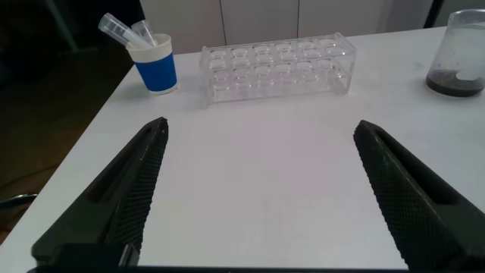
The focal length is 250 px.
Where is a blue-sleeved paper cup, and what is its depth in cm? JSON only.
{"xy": [152, 59], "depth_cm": 41.5}
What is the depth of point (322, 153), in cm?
31.0
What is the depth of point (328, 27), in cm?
120.8
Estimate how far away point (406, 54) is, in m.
0.49
